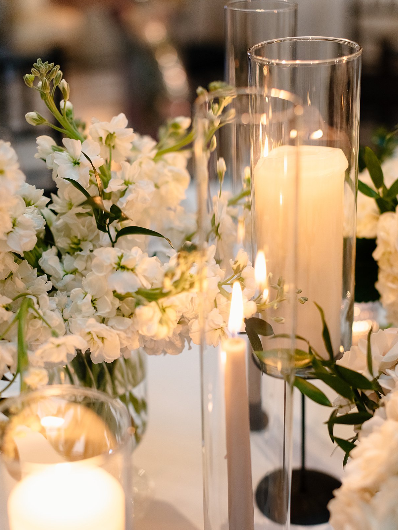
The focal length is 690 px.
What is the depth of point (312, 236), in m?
0.69
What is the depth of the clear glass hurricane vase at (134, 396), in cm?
77.7
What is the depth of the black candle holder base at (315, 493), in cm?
79.0
